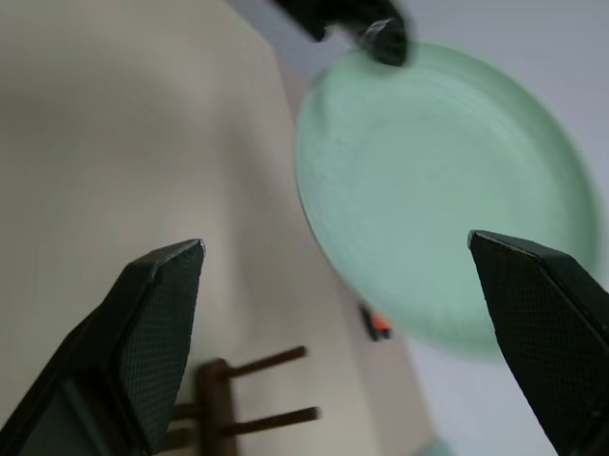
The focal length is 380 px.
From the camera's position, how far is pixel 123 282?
70 mm

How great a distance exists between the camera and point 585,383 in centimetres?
6.3

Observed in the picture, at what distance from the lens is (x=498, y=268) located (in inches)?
3.50

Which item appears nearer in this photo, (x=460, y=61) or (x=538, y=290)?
(x=538, y=290)

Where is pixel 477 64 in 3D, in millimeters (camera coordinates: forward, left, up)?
(245, -112, 106)

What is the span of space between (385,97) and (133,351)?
22.4 centimetres

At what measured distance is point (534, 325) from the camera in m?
0.075

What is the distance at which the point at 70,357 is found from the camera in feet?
0.188

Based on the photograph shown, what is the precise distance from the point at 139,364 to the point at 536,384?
74 millimetres

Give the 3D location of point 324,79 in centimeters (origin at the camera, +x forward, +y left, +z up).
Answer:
(22.8, -1.2, 9.0)

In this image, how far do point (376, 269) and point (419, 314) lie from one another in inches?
1.22

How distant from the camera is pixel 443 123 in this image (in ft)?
0.811

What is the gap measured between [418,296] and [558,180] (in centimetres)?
12.7

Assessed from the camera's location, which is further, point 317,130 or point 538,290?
point 317,130

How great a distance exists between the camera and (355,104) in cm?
23.7

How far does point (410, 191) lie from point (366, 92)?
69 mm

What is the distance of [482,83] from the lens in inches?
9.78

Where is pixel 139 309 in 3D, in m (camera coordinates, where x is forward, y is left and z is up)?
(0.065, 0.028, -0.014)

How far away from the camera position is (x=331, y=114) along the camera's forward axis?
0.230 meters

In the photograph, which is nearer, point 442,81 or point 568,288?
point 568,288

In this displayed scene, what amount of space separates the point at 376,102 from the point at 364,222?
0.083 m
